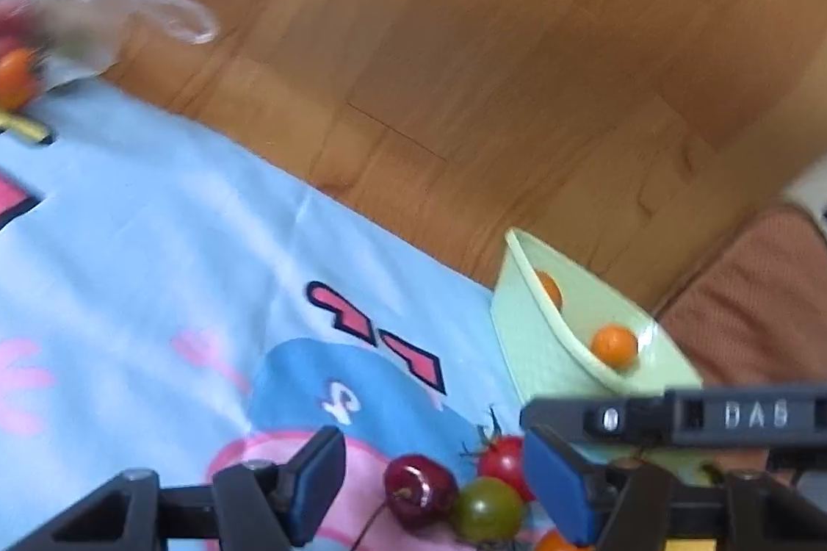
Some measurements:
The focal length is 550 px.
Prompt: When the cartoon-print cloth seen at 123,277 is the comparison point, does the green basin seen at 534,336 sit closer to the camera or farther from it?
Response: farther

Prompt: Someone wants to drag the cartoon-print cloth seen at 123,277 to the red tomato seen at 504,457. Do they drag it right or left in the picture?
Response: right

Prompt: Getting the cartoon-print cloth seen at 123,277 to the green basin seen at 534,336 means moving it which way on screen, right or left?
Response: right

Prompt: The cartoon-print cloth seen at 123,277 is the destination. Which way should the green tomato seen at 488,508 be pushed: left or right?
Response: left

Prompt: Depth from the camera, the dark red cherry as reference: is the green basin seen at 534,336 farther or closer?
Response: farther

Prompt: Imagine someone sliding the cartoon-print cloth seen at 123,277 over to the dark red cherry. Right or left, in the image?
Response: right

